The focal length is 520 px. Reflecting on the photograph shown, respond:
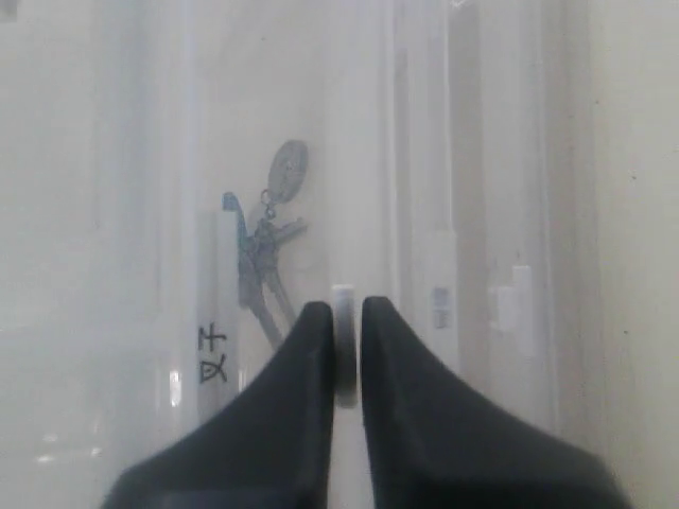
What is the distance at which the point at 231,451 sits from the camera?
0.201ft

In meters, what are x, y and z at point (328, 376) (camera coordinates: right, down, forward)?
(-0.002, 0.027, 0.096)

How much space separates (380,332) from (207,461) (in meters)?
0.043

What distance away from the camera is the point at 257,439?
0.064 metres

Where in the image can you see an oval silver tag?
(288, 170)

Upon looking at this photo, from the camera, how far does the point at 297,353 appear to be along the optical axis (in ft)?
0.302

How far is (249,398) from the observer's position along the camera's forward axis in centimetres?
7.7

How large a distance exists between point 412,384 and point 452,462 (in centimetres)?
2.2

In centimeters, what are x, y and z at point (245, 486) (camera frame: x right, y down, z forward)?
(-0.9, 2.5, 5.1)

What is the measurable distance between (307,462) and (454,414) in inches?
0.90

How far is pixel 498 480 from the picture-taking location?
51 mm

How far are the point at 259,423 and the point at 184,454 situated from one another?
0.036ft

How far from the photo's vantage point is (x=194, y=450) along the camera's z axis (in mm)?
62

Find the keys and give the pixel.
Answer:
(266, 260)

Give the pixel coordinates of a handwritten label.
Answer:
(212,355)

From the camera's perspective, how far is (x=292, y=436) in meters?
0.065

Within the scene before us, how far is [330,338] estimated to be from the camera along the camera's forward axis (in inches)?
4.01
